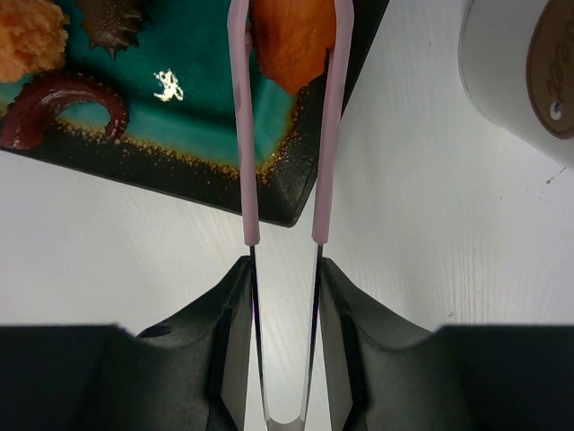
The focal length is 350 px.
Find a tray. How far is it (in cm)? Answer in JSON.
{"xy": [176, 150], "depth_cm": 19.2}
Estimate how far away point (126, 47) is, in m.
0.150
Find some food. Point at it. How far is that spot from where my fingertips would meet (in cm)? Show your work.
Where the fingertips would meet: pixel (286, 265), depth: about 14.9 cm
Food: pixel (293, 30), depth: about 11.7 cm
Ahead = object depth - fingertip depth = 11.7 - 14.9 = -3.2 cm
Right of the fingertips: about 0.3 cm
Down from the fingertips: about -8.2 cm
Total distance = sqrt(ahead^2 + right^2 + down^2) = sqrt((-3.2)^2 + 0.3^2 + (-8.2)^2) = 8.8 cm
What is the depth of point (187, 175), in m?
0.196
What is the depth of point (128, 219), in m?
0.234
